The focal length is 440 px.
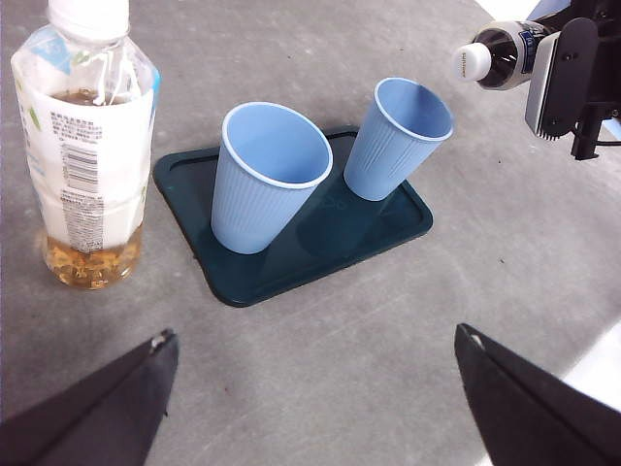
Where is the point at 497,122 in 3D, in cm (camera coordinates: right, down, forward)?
(28.1, -17.4, 69.3)

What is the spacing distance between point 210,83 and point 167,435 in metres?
0.37

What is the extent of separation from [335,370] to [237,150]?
0.19m

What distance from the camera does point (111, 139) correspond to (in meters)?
0.21

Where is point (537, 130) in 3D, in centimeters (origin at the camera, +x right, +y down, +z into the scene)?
(15.6, -7.4, 31.6)

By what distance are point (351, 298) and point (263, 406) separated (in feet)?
0.41

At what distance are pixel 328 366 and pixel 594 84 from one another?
0.28 metres

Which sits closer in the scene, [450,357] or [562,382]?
[562,382]

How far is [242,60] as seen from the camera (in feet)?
1.77

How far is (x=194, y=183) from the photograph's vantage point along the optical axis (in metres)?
0.40

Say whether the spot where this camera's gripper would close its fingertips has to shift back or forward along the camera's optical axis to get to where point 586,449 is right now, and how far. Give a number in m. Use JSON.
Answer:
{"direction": "back", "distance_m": 0.053}

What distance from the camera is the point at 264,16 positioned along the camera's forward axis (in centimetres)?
61.5

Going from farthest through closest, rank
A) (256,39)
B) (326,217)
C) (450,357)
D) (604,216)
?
(604,216) > (256,39) > (326,217) > (450,357)

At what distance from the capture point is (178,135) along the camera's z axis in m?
0.43

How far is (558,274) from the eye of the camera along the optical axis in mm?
532

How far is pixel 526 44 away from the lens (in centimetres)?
33.2

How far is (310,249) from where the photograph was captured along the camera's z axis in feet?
1.34

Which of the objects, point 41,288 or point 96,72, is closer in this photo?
point 96,72

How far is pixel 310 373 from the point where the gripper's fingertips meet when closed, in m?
0.23

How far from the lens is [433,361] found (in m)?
0.39

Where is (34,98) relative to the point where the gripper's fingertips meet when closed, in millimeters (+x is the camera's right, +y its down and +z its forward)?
(-124, -89, 69)

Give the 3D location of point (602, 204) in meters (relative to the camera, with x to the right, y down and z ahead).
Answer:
(0.430, -0.045, 0.670)

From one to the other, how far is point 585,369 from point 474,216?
20.0cm

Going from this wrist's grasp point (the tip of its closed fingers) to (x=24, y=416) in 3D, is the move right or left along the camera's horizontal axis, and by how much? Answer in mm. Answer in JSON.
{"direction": "left", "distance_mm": 54}

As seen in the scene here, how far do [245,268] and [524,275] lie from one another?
329 millimetres

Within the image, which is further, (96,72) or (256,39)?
(256,39)

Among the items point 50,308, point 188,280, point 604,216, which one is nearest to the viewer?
point 50,308
